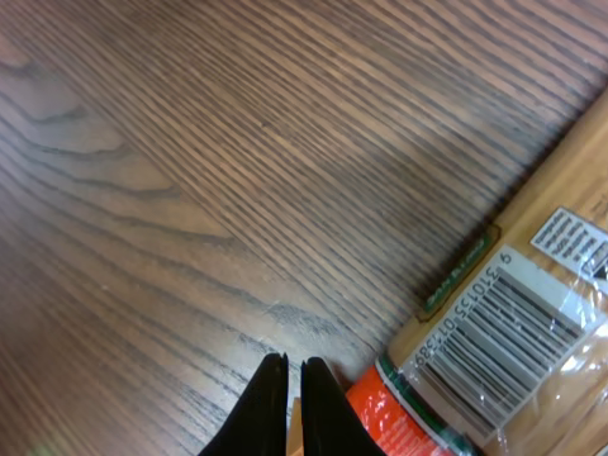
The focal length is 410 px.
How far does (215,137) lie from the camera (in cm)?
15.8

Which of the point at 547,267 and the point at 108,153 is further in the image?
the point at 108,153

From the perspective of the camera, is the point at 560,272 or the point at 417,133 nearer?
the point at 560,272

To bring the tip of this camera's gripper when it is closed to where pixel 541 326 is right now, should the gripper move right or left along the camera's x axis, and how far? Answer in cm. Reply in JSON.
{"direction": "right", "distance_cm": 5.4}

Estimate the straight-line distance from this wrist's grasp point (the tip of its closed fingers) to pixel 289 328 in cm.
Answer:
5.4

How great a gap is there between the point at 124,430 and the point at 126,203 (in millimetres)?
97

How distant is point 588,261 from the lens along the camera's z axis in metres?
0.088

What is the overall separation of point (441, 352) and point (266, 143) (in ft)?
0.304

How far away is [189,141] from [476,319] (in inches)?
4.77

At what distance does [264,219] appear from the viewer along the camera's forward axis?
0.152m

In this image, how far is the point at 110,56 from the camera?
17.4 centimetres

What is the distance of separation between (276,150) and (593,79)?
0.100 meters

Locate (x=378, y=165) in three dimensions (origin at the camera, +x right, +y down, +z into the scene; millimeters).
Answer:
(25, -21, 138)

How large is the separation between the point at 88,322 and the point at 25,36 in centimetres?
13.7

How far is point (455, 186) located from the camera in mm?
130

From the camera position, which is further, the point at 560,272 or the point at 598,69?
the point at 598,69

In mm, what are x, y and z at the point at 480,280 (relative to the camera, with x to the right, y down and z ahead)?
(42, 12, 98)

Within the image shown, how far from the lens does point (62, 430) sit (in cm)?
18.6

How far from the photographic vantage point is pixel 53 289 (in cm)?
18.6

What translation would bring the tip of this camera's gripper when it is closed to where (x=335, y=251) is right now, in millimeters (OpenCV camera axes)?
(12, -26, 48)

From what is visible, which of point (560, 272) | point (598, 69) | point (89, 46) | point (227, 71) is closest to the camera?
point (560, 272)

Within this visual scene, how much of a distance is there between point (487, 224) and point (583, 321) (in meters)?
0.044

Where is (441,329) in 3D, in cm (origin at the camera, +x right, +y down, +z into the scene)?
(3.4, 2.5, 10.1)

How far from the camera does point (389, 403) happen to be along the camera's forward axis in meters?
0.106

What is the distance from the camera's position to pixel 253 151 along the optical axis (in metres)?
0.153

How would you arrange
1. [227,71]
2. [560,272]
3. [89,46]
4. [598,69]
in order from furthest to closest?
[89,46]
[227,71]
[598,69]
[560,272]

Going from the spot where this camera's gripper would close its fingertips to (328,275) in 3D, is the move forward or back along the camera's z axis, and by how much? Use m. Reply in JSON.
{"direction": "forward", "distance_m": 0.049}
